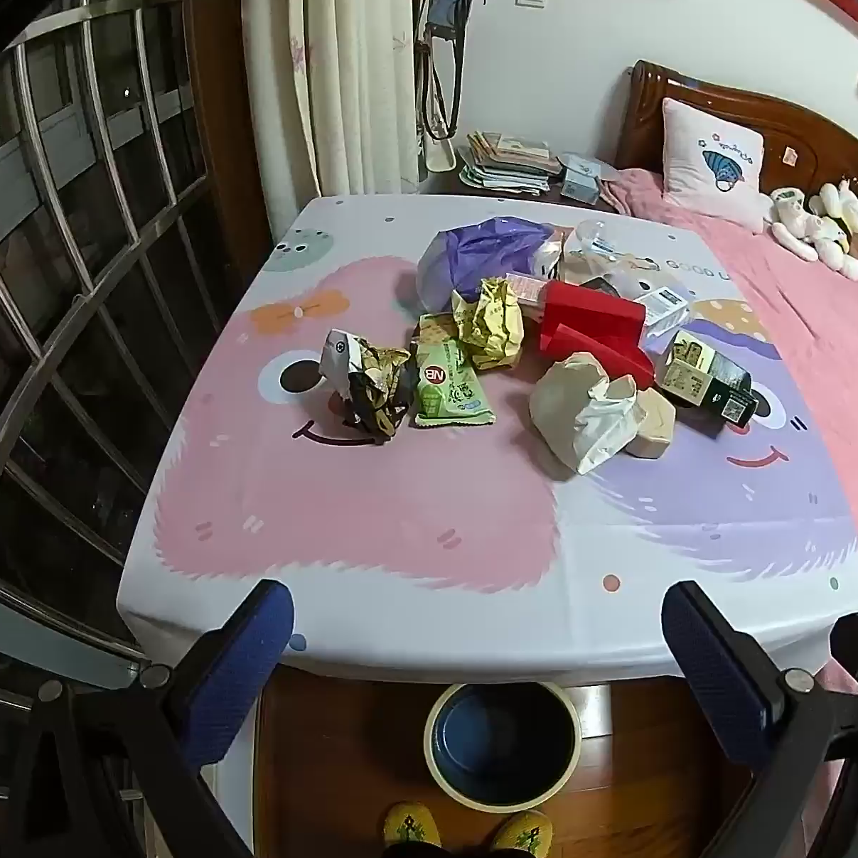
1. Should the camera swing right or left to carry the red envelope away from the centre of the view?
Left.
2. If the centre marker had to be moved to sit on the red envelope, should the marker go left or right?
Right.
